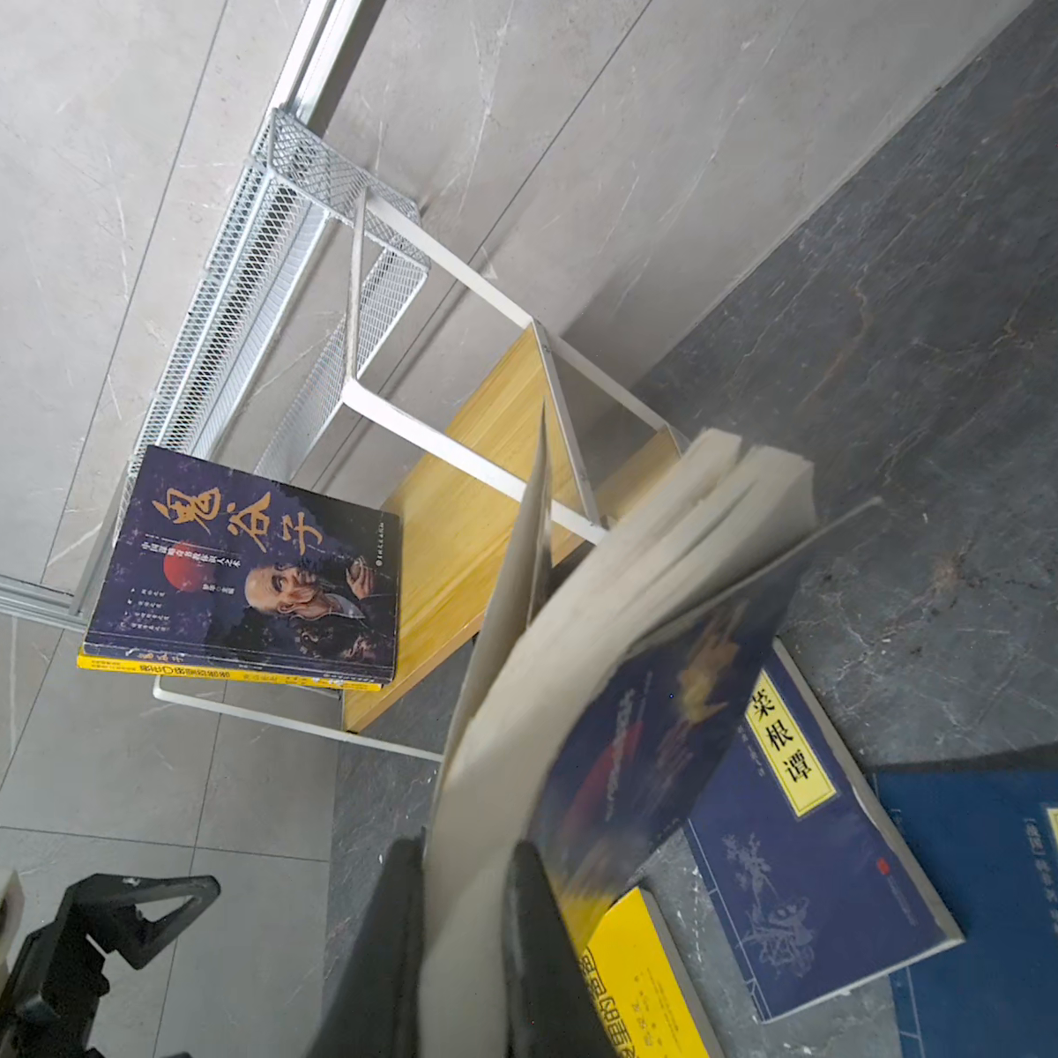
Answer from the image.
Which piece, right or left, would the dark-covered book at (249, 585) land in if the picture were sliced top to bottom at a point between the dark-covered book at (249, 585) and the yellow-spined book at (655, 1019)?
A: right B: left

B

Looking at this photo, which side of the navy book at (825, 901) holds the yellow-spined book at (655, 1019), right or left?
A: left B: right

A

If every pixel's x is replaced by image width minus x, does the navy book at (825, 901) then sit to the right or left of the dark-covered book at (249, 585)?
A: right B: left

B

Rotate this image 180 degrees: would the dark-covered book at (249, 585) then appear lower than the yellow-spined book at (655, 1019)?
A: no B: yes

B

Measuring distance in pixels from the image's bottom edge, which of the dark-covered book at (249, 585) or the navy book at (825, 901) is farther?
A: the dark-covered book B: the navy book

A

